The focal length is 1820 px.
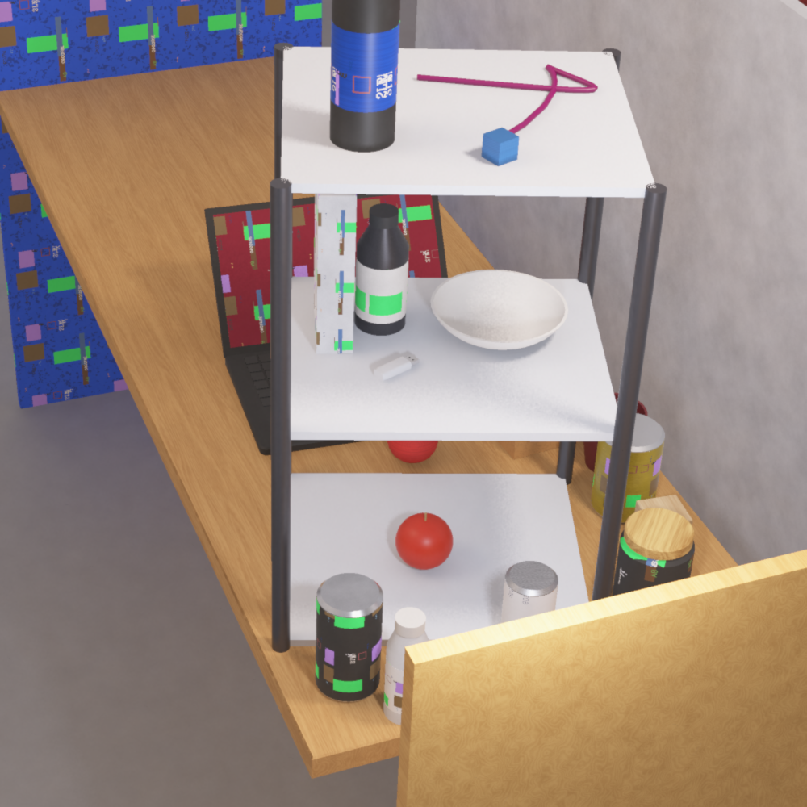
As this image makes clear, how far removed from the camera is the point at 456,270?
2545mm

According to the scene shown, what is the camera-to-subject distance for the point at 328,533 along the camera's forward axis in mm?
2049

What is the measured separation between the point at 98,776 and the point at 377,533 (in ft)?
2.52

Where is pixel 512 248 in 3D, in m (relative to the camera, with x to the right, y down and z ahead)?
(0.177, -0.253, 2.974)

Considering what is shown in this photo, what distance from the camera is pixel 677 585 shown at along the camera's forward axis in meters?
1.47

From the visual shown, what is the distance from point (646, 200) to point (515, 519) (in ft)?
1.87

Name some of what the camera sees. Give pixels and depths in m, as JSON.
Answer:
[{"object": "can", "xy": [349, 637], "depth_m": 1.789}]

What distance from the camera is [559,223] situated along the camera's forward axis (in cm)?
278.4

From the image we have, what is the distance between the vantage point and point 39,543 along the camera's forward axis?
2998mm

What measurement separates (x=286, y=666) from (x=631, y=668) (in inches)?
20.08

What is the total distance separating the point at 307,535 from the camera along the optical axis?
2.04 meters

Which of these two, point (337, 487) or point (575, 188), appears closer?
point (575, 188)

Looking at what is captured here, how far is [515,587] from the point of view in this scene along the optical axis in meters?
1.80

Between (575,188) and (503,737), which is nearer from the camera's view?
(503,737)

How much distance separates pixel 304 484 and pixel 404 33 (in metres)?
2.81

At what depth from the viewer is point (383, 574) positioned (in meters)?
2.00

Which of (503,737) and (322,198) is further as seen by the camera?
(322,198)

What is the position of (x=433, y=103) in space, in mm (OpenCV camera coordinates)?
(29, -285, 1734)
